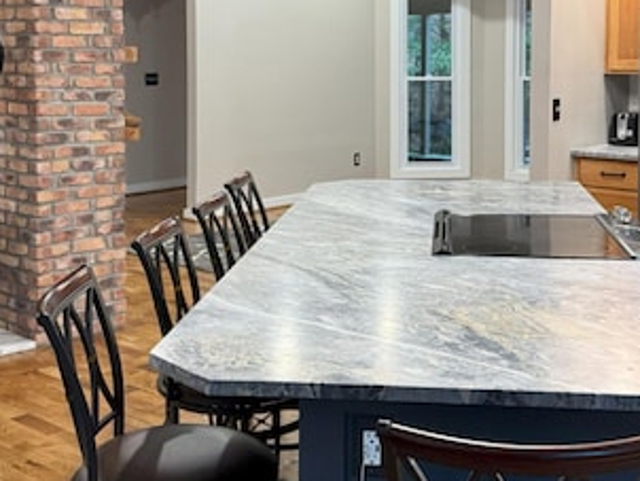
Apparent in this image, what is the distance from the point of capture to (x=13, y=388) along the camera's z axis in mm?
4952

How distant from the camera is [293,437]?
4.33m

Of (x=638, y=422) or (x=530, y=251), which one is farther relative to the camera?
(x=530, y=251)

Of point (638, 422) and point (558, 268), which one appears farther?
point (558, 268)

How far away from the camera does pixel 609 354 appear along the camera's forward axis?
6.85 ft

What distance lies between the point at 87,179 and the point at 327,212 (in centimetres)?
223

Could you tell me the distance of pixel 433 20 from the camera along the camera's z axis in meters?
10.7

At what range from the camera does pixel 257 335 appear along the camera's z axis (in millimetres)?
2252

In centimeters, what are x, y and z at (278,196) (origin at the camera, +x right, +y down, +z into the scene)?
(-36, -39, 981)

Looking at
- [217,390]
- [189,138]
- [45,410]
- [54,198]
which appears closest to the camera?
[217,390]

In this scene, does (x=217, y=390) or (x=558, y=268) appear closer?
(x=217, y=390)

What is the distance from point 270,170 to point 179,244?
662cm

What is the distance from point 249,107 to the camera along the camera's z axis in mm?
9393

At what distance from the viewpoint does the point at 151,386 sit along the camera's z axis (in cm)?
503

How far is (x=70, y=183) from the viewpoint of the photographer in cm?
561

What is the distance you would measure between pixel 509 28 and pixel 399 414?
8876 mm

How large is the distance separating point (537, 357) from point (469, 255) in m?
1.01

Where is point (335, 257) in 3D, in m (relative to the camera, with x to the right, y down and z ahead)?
(0.04, 0.05, 3.07)

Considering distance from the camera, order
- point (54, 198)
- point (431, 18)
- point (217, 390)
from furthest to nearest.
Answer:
point (431, 18), point (54, 198), point (217, 390)

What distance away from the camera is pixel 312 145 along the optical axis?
33.1 feet

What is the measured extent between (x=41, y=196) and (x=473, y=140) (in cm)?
595

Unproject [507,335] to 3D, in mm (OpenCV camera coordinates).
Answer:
(375, 190, 2242)

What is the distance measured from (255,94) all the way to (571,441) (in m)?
7.64
